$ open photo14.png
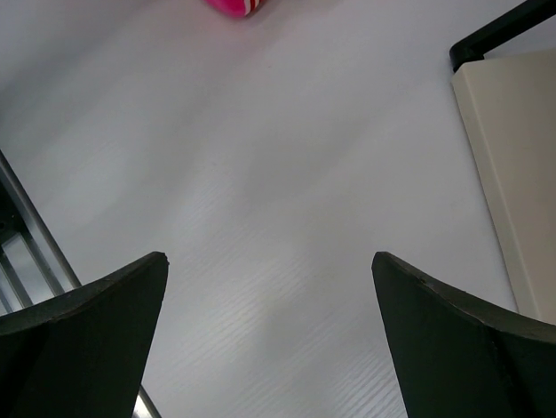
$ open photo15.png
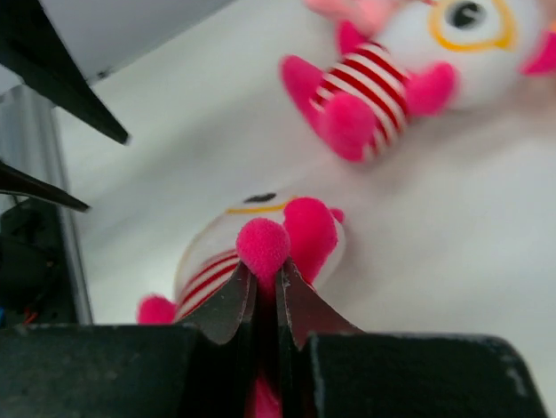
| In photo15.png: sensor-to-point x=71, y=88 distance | 17cm. |
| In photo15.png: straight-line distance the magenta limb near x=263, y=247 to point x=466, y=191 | 22cm. |
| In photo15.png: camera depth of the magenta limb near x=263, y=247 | 12cm. |
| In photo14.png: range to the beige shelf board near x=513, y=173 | 28cm. |
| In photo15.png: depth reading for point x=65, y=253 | 36cm. |
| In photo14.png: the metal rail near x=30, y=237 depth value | 33cm. |
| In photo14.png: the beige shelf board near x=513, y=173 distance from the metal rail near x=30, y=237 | 44cm. |
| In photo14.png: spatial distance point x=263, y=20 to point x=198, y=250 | 25cm. |
